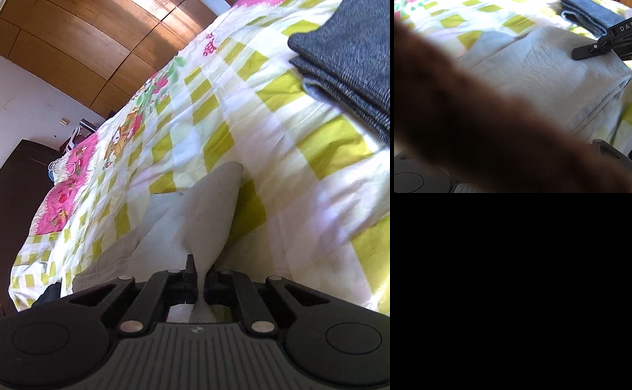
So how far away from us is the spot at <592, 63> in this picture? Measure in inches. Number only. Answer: 7.6
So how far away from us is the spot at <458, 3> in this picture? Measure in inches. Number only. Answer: 15.9
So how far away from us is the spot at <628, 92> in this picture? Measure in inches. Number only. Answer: 7.9
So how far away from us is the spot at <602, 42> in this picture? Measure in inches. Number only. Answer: 6.9
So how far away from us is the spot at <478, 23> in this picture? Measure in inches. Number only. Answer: 12.1
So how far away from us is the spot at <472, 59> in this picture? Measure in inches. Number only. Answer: 8.4
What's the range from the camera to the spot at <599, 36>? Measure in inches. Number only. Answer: 12.4
